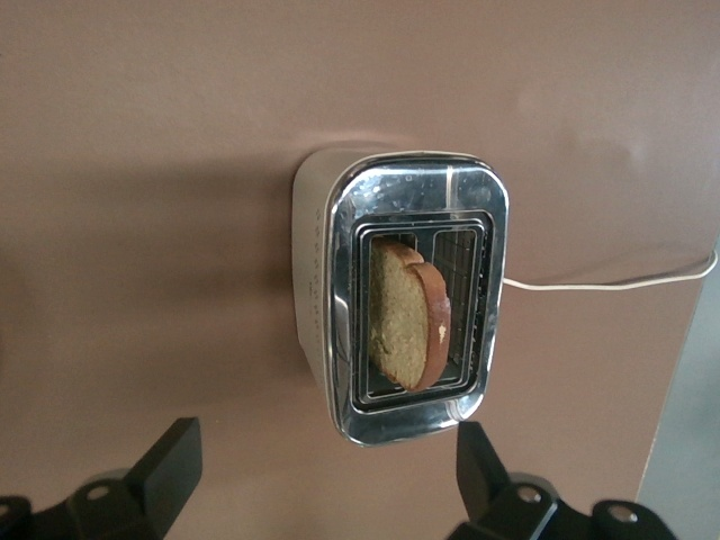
distance from camera to the bread slice at column 407, row 326, in centimeters? approximately 32.0 centimeters
what is distance of the surface at column 253, row 478 to the camera
Answer in centimeters. approximately 56.5 centimeters
Which is farther away in this picture, the surface at column 516, row 196 or the surface at column 18, row 356? the surface at column 516, row 196
Depth to the surface at column 254, row 298, please. Answer in centimeters. approximately 49.5 centimeters
Determine whether the surface at column 651, row 520 is positioned at a distance of less than 20 centimeters from the camera. yep
